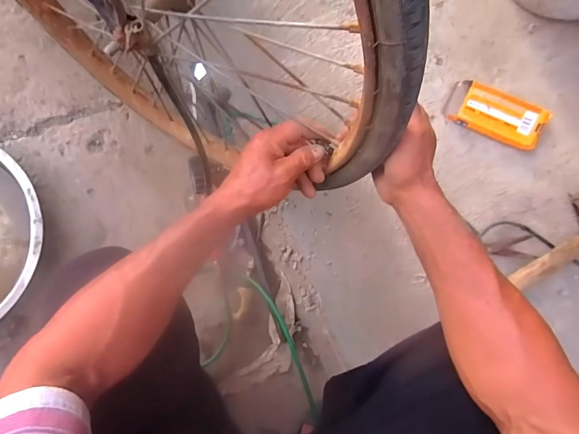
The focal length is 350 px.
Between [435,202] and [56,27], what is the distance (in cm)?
58.1

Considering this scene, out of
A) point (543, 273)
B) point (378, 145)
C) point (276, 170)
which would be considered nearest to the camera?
point (378, 145)

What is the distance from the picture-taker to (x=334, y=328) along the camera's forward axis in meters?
0.730

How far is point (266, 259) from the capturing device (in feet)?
2.369

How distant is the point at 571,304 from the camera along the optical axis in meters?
0.663

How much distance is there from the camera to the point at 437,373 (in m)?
0.432

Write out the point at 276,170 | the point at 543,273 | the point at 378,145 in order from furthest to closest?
the point at 543,273 > the point at 276,170 > the point at 378,145

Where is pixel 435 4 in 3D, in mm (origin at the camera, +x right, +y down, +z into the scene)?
(280, -410, 685)

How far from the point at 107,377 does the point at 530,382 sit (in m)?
0.381

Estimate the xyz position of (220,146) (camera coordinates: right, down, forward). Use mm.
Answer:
(-119, -121, 611)

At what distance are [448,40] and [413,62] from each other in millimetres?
547

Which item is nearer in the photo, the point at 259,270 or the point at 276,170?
the point at 276,170

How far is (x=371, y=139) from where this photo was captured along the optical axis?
32.8 centimetres

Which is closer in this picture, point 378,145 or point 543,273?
point 378,145

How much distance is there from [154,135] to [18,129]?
264 mm

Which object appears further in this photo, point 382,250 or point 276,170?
point 382,250

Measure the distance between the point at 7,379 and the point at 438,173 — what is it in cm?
67.6

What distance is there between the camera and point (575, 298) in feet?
2.176

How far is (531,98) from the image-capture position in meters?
0.671

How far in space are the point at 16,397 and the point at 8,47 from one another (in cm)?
74.6

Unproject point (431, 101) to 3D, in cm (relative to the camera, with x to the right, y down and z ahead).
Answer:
(26.9, -21.8, 67.2)

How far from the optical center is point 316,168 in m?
0.423

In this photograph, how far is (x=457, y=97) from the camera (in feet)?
2.195
